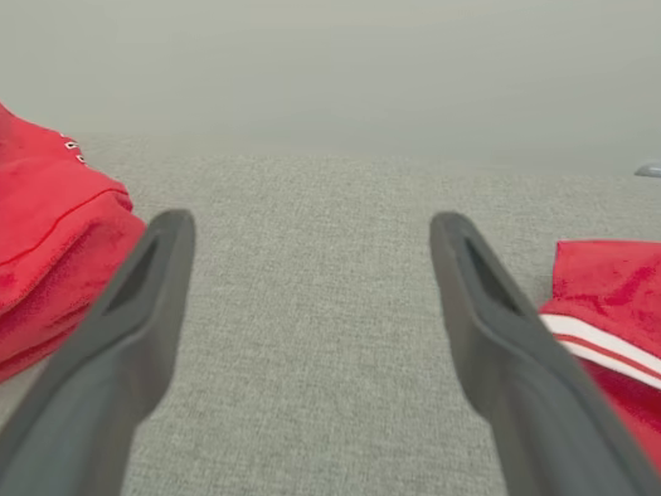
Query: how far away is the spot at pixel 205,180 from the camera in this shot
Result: 38.6 centimetres
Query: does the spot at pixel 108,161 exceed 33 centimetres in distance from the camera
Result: yes
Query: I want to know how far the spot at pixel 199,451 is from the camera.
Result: 22.1 centimetres
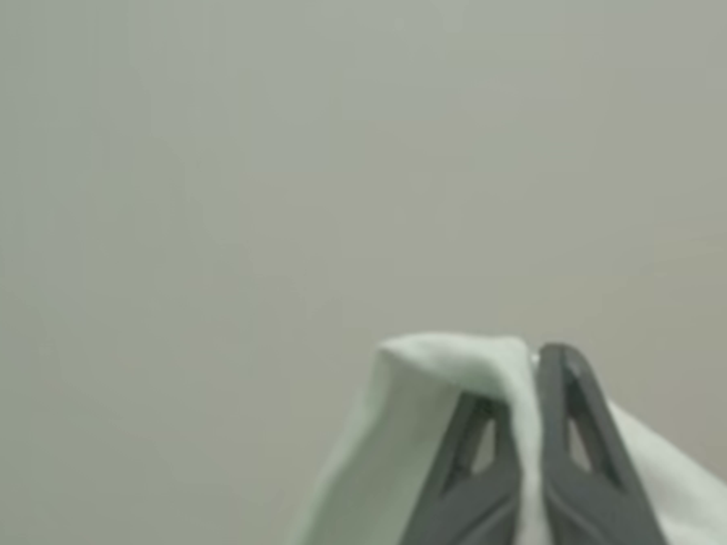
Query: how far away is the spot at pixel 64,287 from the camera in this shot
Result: 43.4 centimetres
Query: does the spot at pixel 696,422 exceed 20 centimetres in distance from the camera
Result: yes
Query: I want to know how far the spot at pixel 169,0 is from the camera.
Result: 44.7 centimetres
